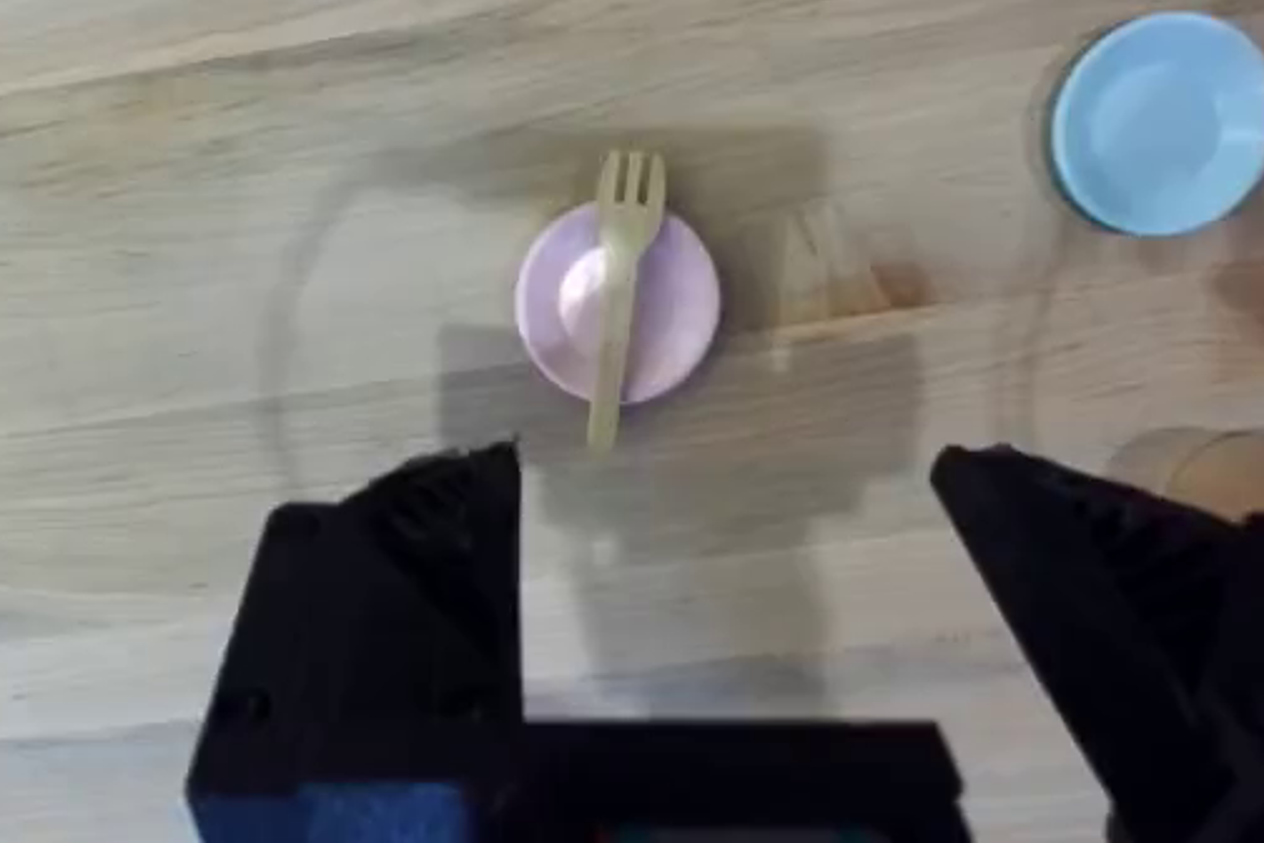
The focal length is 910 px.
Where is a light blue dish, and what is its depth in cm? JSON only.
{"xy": [1167, 106], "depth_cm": 34.1}
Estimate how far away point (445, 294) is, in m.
0.37
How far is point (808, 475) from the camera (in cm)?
37.5
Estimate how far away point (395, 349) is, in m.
0.38
